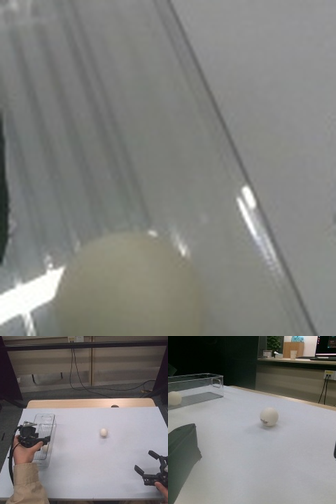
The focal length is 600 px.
Q: Which is closer to the camera if you compare the white ball at (128,309) and pixel (150,202)?
1) the white ball at (128,309)
2) pixel (150,202)
A: 1
Q: Which is closer to the camera if you compare pixel (230,163) and pixel (188,271)?
1) pixel (230,163)
2) pixel (188,271)
A: 2
Q: Which is closer to the camera if you compare pixel (147,191) and pixel (268,31)?
1) pixel (268,31)
2) pixel (147,191)
A: 2
Q: What distance is pixel (315,315) from the camera at?
1) 7.9in
2) 16.0in
3) 3.9in
A: 1
Q: Can you tell how far pixel (312,177) is from the camera?
1) 52.5in
2) 15.8in
3) 8.6in
4) 28.8in
A: 3
Q: How far would I have to move to get from pixel (315,315) to the white ball at (128,309) in a straight line?
1) 1.8in
2) 3.0in
3) 5.2in
A: 2
Q: Pixel (188,271) is how far from pixel (230,163)?
1) 2.6in
2) 1.6in
A: 1
